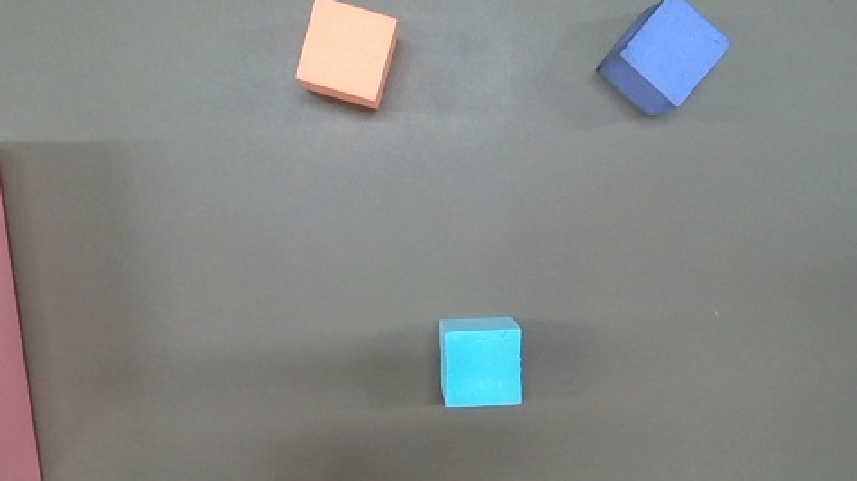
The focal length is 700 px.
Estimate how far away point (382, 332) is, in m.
0.593
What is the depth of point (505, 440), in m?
0.611
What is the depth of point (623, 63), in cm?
50.9
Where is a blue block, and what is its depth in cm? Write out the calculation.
Pixel: (670, 49)
Edges: (632, 27), (695, 84)
Size in pixels = √((695 − 632)² + (84 − 27)²) = 85 px
Physical size ≈ 6.1 cm
Distance from the camera = focal length × physical size / size in pixels = 700 × 6.1 / 85 = 50.2 cm
